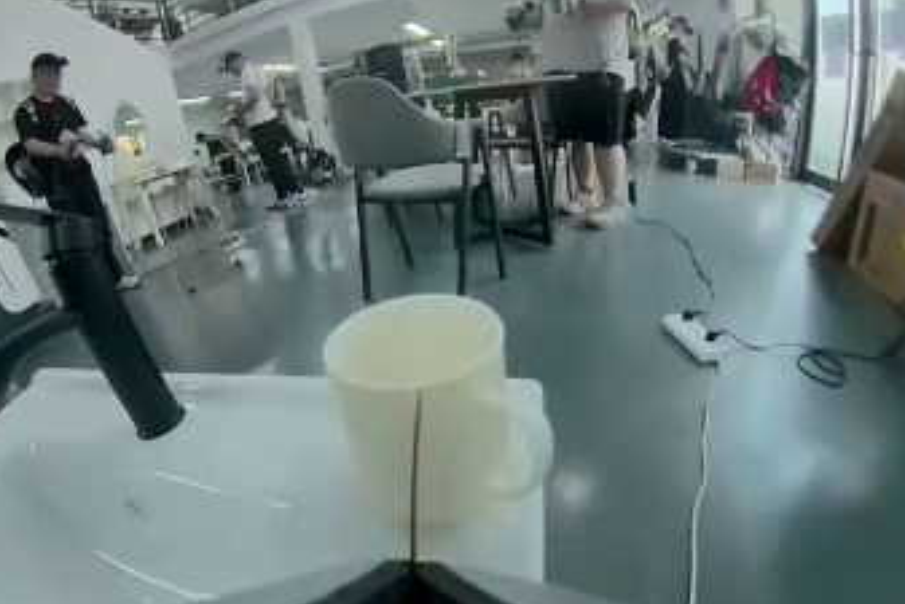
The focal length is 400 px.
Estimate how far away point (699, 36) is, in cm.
340.2
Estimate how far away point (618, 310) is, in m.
1.280
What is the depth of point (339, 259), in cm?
217.9
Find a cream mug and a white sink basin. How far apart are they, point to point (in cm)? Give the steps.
Cream mug: pixel (422, 350), depth ≈ 20.9 cm
White sink basin: pixel (202, 497), depth ≈ 25.7 cm
Gap across the image ≈ 18.5 cm
Depth gap = 25.7 − 20.9 = 4.8 cm
Total distance = √(gap across the image² + depth gap²) = √(18.5² + 4.8²) = 19.1 cm
